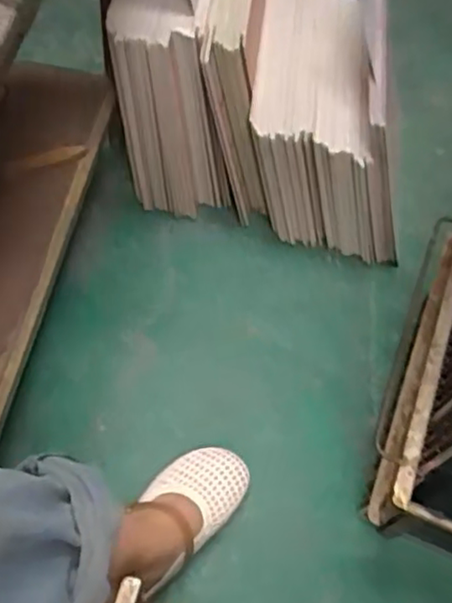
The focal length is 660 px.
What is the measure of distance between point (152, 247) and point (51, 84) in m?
0.278

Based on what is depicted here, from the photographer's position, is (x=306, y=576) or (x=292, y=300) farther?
(x=292, y=300)

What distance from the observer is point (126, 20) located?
0.756 metres

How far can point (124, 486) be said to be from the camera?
0.826m

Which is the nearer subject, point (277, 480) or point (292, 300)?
point (277, 480)

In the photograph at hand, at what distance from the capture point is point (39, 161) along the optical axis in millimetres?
842

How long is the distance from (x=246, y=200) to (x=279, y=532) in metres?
0.472

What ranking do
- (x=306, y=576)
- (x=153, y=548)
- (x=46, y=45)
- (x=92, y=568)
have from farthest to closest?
(x=46, y=45) → (x=306, y=576) → (x=153, y=548) → (x=92, y=568)

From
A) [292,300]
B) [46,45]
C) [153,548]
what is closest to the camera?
[153,548]

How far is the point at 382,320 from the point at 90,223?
0.459 metres

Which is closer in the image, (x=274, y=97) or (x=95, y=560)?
(x=95, y=560)

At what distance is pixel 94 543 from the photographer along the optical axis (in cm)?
54.0

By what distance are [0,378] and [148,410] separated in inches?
8.98

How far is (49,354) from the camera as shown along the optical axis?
884 mm

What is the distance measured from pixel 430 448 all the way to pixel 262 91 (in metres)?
0.505

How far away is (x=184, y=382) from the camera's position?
2.995 feet

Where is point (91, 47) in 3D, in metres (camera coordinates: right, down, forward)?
(-0.249, -0.472, 1.173)

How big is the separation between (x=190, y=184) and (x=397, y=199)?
411 millimetres

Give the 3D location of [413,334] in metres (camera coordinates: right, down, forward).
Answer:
(0.235, 0.040, 0.843)

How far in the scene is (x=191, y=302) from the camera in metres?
0.969

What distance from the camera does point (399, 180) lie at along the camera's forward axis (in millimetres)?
1191

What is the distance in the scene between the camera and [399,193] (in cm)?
119.2

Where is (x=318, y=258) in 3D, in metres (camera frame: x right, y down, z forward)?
(0.142, -0.067, 1.019)
